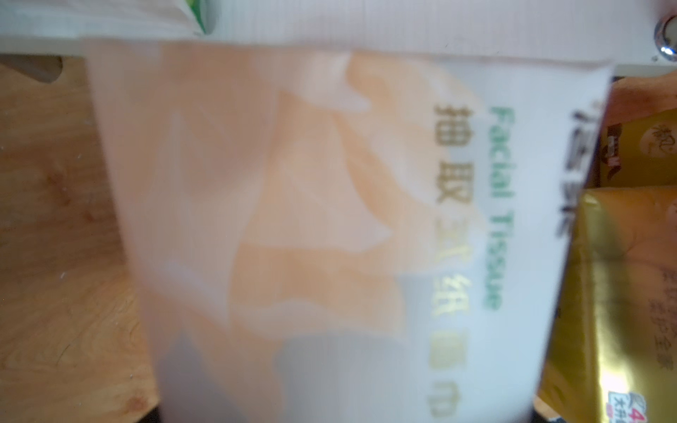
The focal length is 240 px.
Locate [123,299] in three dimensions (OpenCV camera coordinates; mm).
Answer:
(-169, 69, 184)

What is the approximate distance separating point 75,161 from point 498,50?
31.2 centimetres

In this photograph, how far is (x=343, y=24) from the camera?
0.138 meters

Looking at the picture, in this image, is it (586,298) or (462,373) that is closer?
(462,373)

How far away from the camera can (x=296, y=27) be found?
0.449ft

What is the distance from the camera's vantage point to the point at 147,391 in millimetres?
185

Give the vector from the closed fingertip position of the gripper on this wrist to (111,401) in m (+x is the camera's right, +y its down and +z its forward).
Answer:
(-0.177, 0.091, 0.086)

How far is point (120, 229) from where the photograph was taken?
184 mm

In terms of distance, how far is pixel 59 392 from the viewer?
0.584 ft

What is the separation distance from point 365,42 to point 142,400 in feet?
0.956

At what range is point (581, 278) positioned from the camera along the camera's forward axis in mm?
157

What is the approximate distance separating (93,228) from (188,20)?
167 mm

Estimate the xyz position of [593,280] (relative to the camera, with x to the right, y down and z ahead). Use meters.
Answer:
(0.162, 0.046, 0.152)

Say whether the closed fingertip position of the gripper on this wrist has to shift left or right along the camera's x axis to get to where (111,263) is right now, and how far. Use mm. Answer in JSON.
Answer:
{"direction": "left", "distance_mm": 178}

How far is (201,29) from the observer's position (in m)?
0.127

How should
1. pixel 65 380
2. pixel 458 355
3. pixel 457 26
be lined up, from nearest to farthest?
pixel 458 355, pixel 457 26, pixel 65 380

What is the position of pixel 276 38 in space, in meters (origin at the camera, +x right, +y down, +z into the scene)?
(-0.038, -0.089, 0.136)

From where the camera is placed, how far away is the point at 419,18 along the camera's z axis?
14.3cm

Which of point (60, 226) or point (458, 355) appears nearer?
point (458, 355)

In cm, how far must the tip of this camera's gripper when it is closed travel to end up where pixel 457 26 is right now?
17.8

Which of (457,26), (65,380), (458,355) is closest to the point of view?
(458,355)

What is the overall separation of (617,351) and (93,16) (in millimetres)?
346

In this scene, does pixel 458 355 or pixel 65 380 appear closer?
pixel 458 355

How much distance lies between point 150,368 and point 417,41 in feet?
0.958

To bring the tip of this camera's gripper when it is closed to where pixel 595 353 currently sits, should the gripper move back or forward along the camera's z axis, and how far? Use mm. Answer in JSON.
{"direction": "forward", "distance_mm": 54}

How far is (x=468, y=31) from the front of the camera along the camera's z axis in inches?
5.84

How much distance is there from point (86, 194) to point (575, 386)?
0.377 meters
